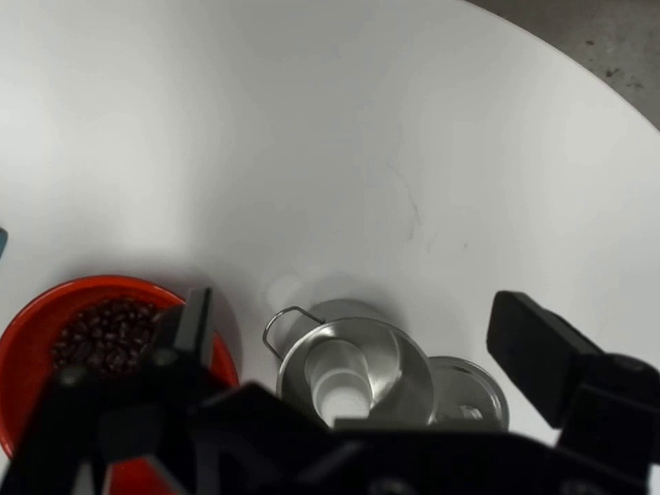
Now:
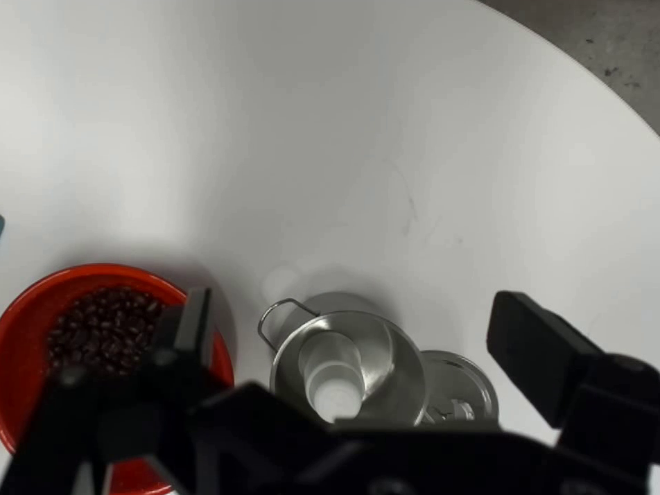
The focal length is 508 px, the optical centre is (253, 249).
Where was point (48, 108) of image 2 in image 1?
[49, 121]
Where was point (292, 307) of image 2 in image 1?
[297, 315]
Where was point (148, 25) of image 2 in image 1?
[147, 37]
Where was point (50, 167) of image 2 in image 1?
[52, 180]
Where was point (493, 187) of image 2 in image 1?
[497, 190]
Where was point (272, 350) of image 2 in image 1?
[278, 359]
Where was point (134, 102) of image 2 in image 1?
[134, 114]
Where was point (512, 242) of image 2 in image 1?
[517, 245]
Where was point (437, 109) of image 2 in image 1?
[438, 113]
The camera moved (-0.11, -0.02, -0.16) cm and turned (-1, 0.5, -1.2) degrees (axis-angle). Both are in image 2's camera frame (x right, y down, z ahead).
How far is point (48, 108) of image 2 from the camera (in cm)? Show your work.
Same point in image 1: (49, 121)
Lens distortion: small
Without the rotation = (49, 121) rotated by (1, -0.5, 1.2) degrees = (46, 107)
Parallax in x = 46 − 48 = -2 px, too small to triangulate
Depth ≈ 36.0 cm
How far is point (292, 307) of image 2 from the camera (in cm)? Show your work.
Same point in image 1: (297, 315)
Lens distortion: small
Without the rotation = (297, 315) rotated by (1, -0.5, 1.2) degrees = (291, 307)
Parallax in x = 291 − 292 = -1 px, too small to triangulate
Depth ≈ 37.6 cm
